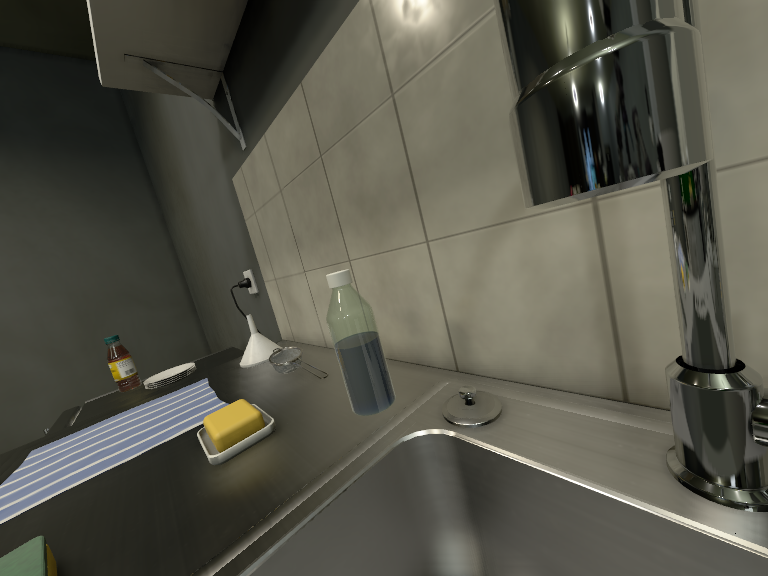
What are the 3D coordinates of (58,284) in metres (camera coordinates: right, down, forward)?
(-1.934, -0.021, 1.748)

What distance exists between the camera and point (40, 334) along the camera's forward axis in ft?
5.544

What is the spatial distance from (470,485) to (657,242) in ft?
0.934

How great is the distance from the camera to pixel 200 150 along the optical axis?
1.064 m

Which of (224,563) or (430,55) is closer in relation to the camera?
(224,563)

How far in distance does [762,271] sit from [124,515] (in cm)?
61.3

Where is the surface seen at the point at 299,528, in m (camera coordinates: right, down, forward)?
(-0.070, 0.200, 0.245)

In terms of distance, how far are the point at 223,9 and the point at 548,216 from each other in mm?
736

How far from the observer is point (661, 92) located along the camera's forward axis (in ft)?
0.124

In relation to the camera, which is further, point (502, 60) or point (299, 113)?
point (299, 113)

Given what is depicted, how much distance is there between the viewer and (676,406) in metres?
0.195

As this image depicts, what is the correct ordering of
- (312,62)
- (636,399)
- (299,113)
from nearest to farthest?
(636,399) → (312,62) → (299,113)

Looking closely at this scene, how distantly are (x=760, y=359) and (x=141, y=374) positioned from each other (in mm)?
2630

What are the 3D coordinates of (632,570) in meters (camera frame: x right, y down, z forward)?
(0.174, 0.197, 0.206)

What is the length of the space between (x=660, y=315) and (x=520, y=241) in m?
0.135

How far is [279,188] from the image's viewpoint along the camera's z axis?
2.297 ft

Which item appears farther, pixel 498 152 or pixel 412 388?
pixel 412 388

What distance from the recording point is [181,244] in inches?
74.20

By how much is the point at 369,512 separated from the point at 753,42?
457 mm

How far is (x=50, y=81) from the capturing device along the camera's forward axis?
1.781 m

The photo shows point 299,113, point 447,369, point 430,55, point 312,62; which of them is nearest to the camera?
point 430,55

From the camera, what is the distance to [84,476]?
1.376ft

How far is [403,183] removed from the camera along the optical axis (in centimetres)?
42.1
